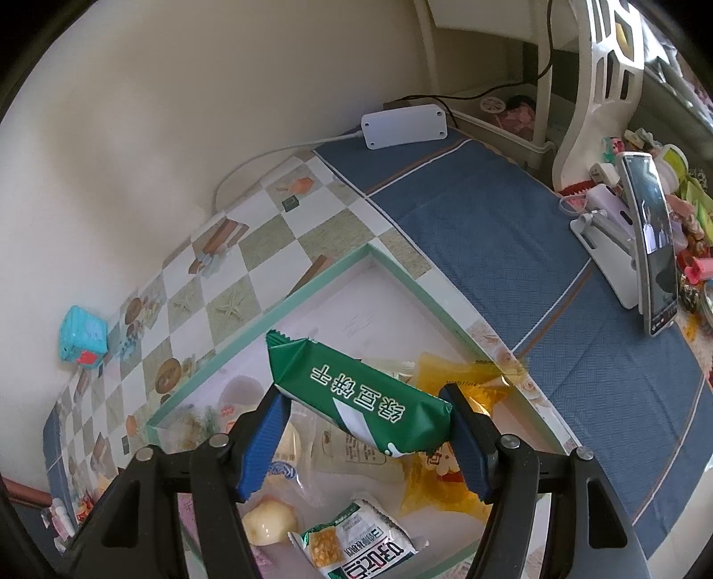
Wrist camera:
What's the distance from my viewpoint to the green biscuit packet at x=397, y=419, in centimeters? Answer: 9 cm
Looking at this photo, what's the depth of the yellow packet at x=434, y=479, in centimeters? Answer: 13 cm
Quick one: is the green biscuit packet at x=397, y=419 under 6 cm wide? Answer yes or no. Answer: yes
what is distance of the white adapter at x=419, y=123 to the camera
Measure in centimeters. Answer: 30 cm
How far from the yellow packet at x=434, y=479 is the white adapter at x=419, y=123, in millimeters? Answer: 397 mm
